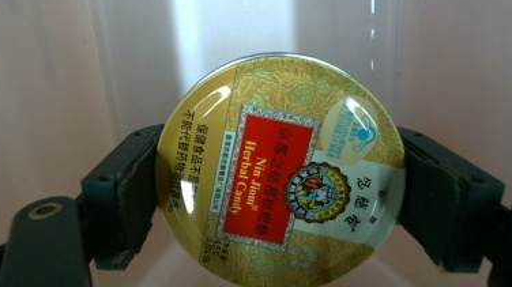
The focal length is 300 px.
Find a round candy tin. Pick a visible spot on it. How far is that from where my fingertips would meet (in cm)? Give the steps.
Where the fingertips would meet: at (269, 140), depth ≈ 11.2 cm
Round candy tin: at (281, 172), depth ≈ 7.1 cm
Forward = object depth - fingertip depth = 7.1 - 11.2 = -4.1 cm
Right of the fingertips ≈ 0.0 cm
Down from the fingertips ≈ 0.5 cm
Straight-line distance = sqrt(forward^2 + right^2 + down^2) = sqrt((-4.1)^2 + 0.0^2 + 0.5^2) = 4.1 cm
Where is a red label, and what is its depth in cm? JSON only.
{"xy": [275, 140], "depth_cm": 6.9}
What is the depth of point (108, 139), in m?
0.152
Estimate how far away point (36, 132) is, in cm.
15.1
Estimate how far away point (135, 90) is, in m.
0.147
